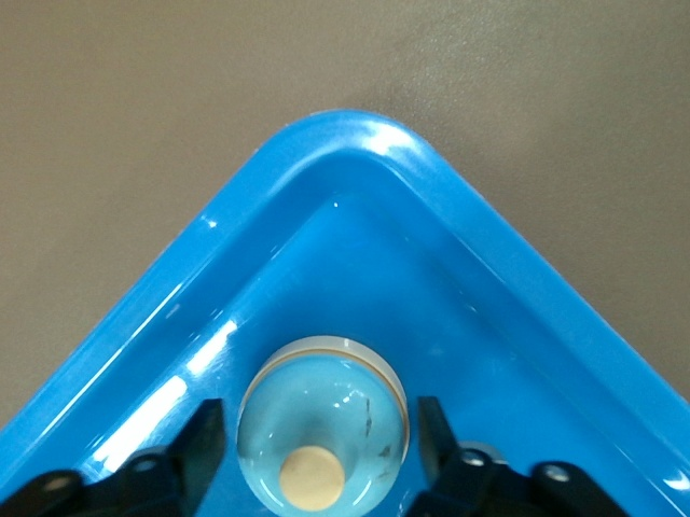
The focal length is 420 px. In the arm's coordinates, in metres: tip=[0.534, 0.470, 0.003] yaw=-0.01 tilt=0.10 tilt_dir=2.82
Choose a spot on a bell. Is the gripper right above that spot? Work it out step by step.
Bell: pixel (325, 425)
Spot straight below the gripper: (319, 411)
Offset right in the picture: about 0.007 m
Offset up in the picture: about 0.010 m (measured in the arm's xy plane; from this camera angle, the point appears below the landing spot)
Picture right, in the arm's axes = (cos(yaw), sin(yaw)) = (cos(-0.01), sin(-0.01)) = (1.000, -0.010)
Picture up, in the arm's axes = (-sin(yaw), cos(yaw)) = (0.010, 1.000)
Move = offset right * picture right + offset up * picture up = 0.007 * (1.000, -0.010) + 0.010 * (0.010, 1.000) = (0.007, 0.010) m
Goal = tip + move = (0.534, 0.470) + (0.007, 0.010) = (0.541, 0.480) m
Length of the move = sqrt(0.007^2 + 0.010^2) = 0.012 m
Lined up (within 0.02 m)? 0.012 < 0.02, so yes
